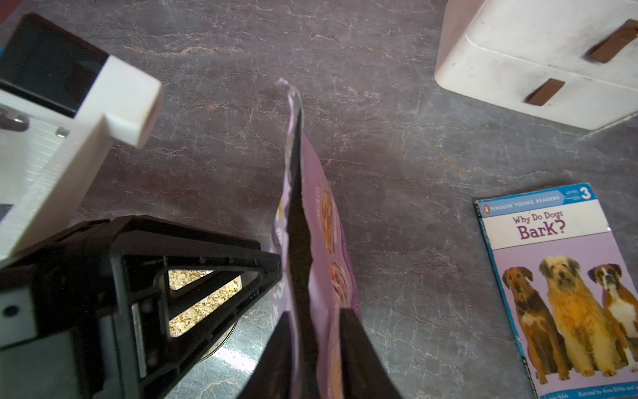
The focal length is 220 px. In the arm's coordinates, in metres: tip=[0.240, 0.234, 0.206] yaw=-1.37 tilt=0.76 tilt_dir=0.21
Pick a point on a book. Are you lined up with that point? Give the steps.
Book: pixel (566, 284)
Where the gripper would land if it went straight down: (316, 323)
Offset right in the picture ~ 0.315 m
Offset up in the picture ~ 0.005 m
Picture right, in the arm's axes = (cos(yaw), sin(yaw)) = (cos(-1.37), sin(-1.37)) = (0.199, -0.980)
Picture up, in the arm's axes = (-sin(yaw), cos(yaw)) = (0.980, 0.199)
Move = offset right * picture right + offset up * picture up = 0.315 * (0.199, -0.980) + 0.005 * (0.980, 0.199) = (0.068, -0.308) m
Target = tip + move = (0.240, 0.234) + (0.068, -0.308) = (0.308, -0.074) m
Distance to move = sqrt(0.068**2 + (-0.308)**2) = 0.315 m
Lined up (within 0.02 m)? 0.315 >= 0.02, so no
